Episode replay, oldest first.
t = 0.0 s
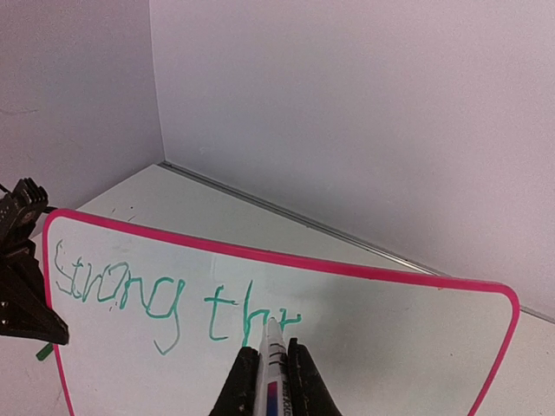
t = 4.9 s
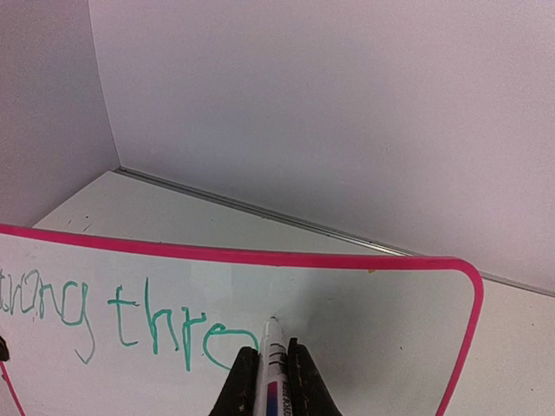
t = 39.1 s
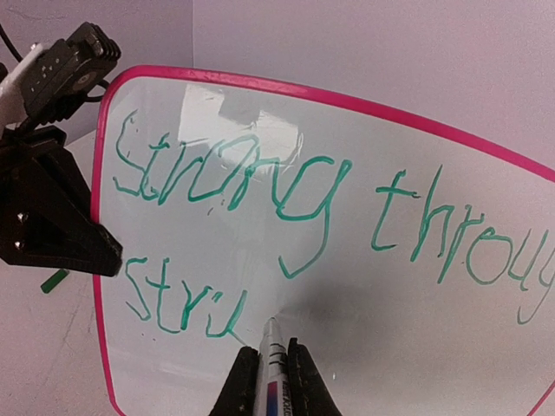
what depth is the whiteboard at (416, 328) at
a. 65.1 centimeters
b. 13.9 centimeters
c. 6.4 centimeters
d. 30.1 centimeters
b.
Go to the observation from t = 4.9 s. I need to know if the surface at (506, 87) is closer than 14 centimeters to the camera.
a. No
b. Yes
a.
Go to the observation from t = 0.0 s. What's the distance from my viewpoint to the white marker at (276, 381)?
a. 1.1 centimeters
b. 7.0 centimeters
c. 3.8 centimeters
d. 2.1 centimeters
b.
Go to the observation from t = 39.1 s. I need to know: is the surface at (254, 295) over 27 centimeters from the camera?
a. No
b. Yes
a.
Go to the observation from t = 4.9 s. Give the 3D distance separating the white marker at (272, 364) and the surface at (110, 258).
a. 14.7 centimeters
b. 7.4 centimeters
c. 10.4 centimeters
c.
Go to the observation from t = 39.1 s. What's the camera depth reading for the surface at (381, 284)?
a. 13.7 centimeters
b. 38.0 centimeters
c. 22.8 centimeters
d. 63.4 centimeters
a.
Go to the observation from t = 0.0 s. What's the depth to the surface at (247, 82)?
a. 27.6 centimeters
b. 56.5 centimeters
b.
